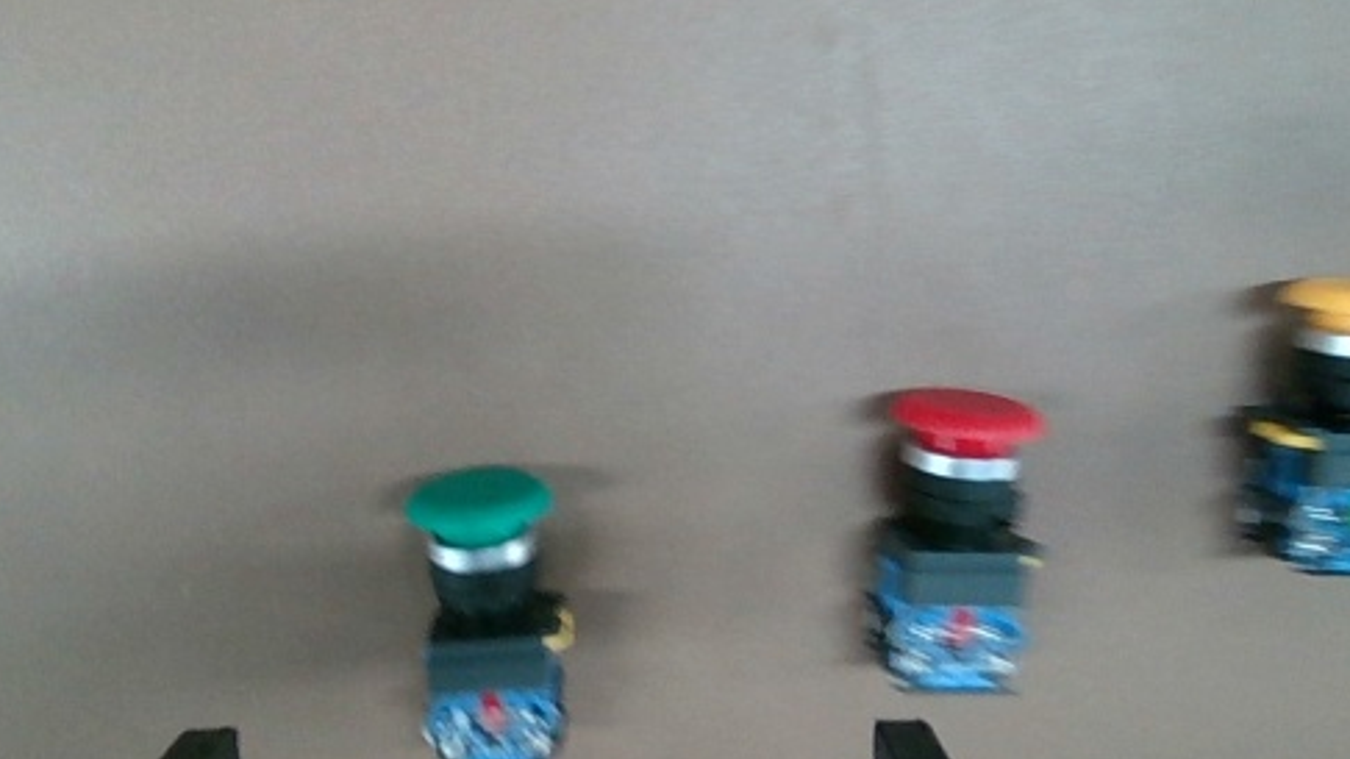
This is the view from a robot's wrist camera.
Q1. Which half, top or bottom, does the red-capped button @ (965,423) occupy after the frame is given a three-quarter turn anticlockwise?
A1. Bottom.

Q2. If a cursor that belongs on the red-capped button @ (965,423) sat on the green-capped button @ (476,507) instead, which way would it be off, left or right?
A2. Left.

